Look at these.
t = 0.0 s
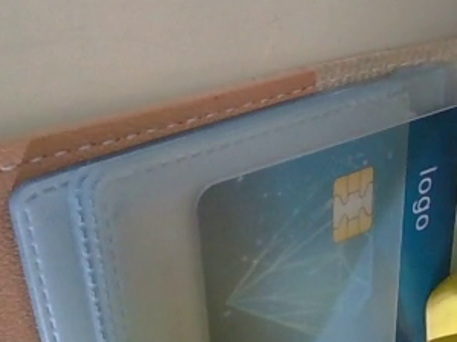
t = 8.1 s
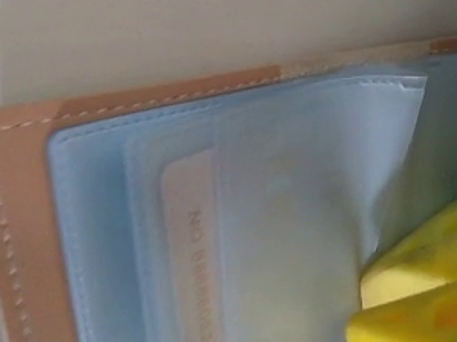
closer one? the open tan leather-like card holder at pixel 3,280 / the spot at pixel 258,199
open tan leather-like card holder at pixel 3,280
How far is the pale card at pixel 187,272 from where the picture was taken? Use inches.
4.7
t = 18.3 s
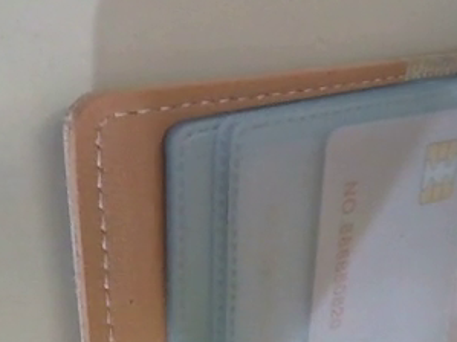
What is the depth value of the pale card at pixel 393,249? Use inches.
4.3
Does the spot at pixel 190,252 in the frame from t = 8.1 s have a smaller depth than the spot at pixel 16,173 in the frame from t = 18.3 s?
Nope
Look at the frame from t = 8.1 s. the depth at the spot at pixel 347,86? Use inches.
5.1
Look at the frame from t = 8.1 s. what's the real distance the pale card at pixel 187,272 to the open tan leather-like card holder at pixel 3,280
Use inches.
1.4
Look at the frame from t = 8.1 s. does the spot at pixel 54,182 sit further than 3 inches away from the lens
Yep
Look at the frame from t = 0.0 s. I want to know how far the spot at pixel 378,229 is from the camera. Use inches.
4.0
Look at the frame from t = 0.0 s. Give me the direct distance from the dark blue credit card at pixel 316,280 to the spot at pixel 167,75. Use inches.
1.6
